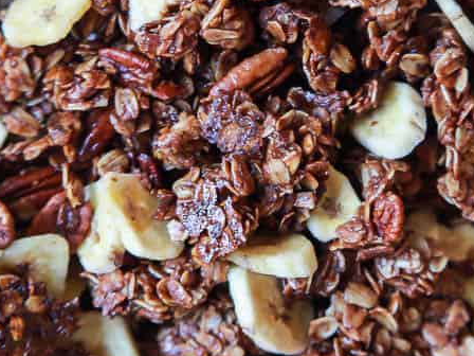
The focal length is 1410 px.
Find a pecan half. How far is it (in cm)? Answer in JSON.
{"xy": [256, 73], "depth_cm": 37.8}
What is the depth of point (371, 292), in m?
0.390
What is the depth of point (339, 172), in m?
0.394
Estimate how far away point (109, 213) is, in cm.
38.7
